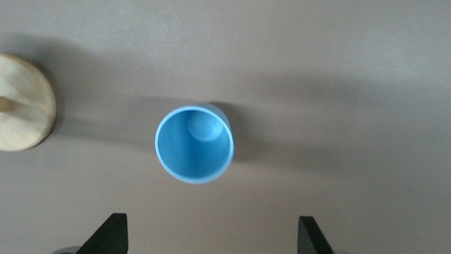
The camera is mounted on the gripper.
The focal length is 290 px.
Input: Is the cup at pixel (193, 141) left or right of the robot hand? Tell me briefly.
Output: Confirmed: left.
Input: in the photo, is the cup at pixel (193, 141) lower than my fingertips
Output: No.
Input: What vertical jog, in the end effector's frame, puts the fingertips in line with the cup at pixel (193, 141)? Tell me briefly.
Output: 0.019 m up in the wrist view.
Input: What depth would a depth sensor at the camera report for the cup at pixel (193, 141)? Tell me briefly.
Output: Roughly 0.380 m.
